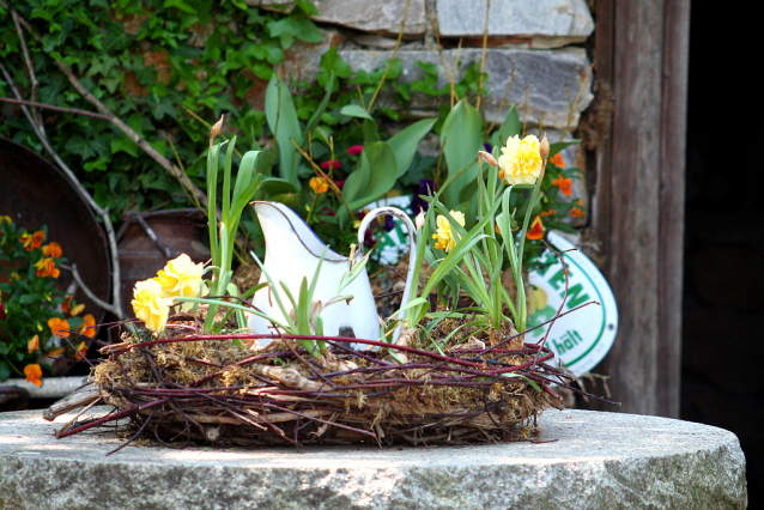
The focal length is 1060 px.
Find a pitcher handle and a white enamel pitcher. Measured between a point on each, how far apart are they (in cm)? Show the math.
Pitcher handle: at (411, 253), depth ≈ 130.3 cm
White enamel pitcher: at (304, 262), depth ≈ 127.7 cm
Offset in the image plane ≈ 12.9 cm
Depth offset = 130.3 - 127.7 = 2.6 cm
Distance = √(offset in the image plane² + depth offset²) = √(12.9² + 2.6²) = 13.2 cm
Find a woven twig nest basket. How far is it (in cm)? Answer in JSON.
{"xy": [326, 389], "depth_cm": 114.3}
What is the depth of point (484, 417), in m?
1.23
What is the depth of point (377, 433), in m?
1.20
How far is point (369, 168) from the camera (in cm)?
191.0
